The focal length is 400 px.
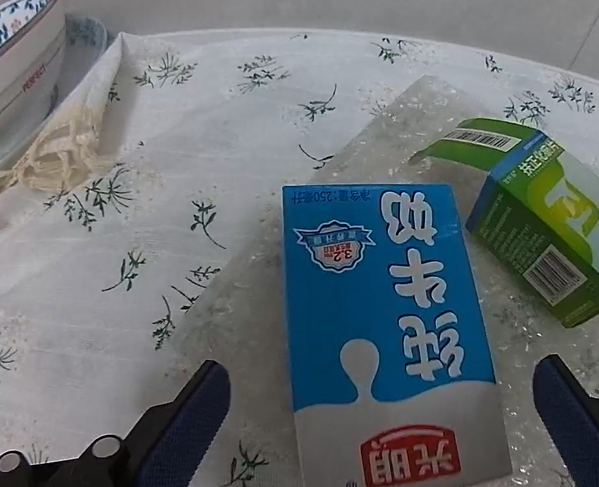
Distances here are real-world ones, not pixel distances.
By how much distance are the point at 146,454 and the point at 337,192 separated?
0.103 meters

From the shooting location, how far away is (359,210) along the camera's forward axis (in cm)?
13.6

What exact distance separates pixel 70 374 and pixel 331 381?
5.08 inches

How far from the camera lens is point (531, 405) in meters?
0.142

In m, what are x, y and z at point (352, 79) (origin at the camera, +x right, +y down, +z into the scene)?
(0.032, -0.108, 0.248)

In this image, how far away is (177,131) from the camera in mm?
229

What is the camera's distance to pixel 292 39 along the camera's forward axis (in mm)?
274

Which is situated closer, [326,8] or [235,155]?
[235,155]

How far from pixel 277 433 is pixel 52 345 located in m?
0.118

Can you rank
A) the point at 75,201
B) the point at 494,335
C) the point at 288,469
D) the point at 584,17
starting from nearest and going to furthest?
the point at 288,469
the point at 494,335
the point at 75,201
the point at 584,17

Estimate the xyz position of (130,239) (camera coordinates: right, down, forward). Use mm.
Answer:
(-87, -2, 191)

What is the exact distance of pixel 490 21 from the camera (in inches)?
9.82

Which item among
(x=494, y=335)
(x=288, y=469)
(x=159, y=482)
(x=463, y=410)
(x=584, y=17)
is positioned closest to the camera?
(x=159, y=482)

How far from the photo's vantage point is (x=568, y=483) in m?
0.122

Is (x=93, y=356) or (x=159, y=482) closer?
(x=159, y=482)

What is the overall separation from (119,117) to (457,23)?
9.98 inches

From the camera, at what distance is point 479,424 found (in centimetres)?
10.2

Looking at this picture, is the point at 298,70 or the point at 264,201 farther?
the point at 298,70

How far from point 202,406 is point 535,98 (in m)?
0.293

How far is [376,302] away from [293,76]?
18.5 cm

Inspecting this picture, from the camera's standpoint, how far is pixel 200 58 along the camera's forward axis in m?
0.269

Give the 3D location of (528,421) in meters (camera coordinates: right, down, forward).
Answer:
(0.096, 0.078, 0.139)

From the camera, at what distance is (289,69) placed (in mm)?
255
